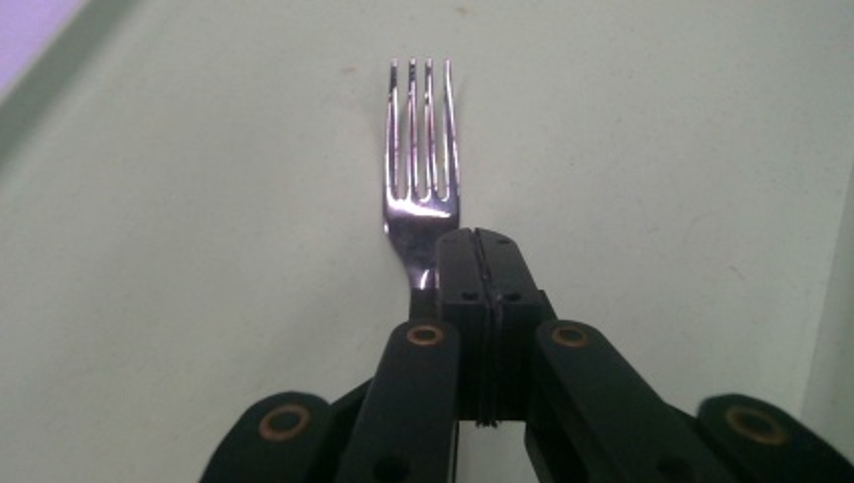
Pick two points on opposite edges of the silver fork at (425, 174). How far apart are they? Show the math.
Physical size ≈ 2.3 cm
Edge pixels: (385, 174), (456, 174)
Size in pixels = 456 - 385 = 71 px
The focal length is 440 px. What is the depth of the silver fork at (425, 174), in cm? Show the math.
Depth = focal length * physical size / size in pixels = 440 * 2.3 / 71 = 14.3 cm
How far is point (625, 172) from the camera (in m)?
0.148
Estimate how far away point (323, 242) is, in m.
0.137
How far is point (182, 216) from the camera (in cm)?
13.7
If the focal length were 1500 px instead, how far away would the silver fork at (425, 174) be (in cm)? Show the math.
Depth = focal length * physical size / size in pixels = 1500 * 2.3 / 71 = 48.6 cm
